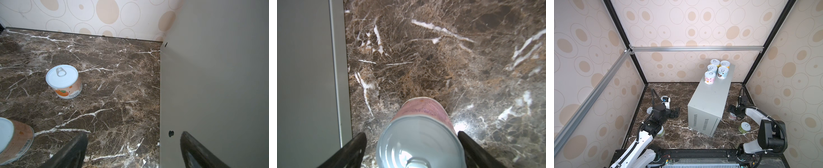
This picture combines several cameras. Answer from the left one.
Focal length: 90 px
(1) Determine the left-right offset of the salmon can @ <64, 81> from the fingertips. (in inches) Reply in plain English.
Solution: From here, 7.2 in left.
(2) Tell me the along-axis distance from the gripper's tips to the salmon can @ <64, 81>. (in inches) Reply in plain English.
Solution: That'd be 6.7 in.
